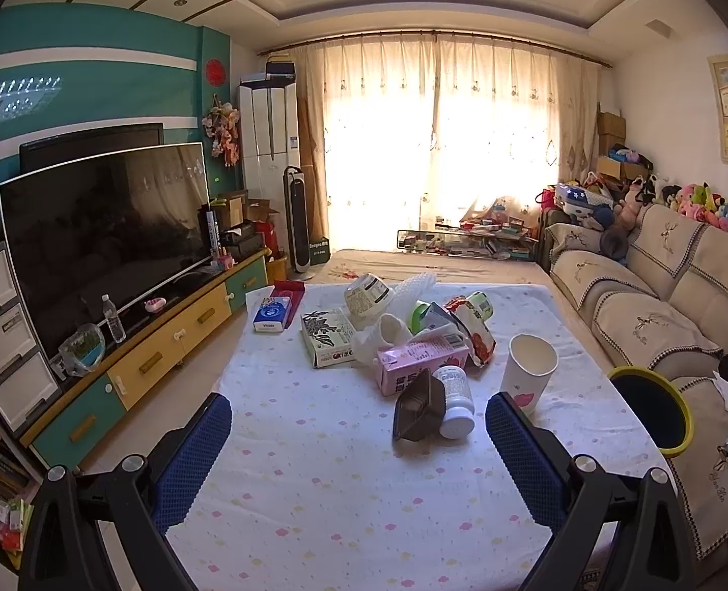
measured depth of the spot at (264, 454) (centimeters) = 30.8
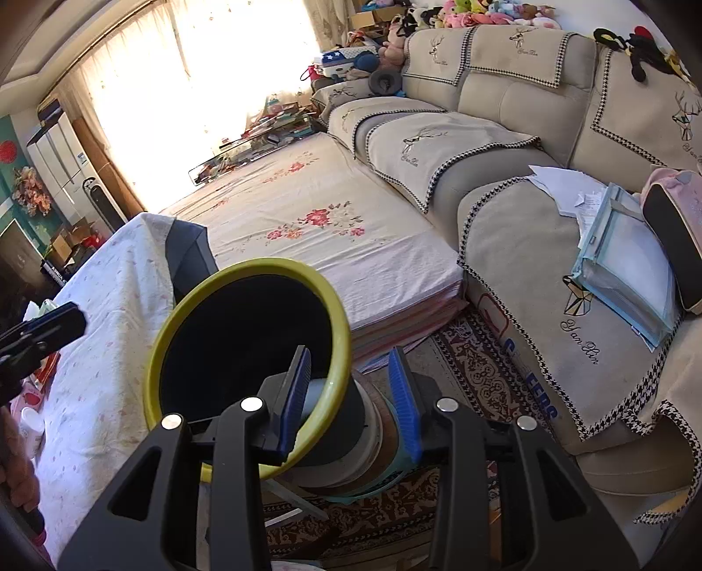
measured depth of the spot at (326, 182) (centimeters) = 140.1
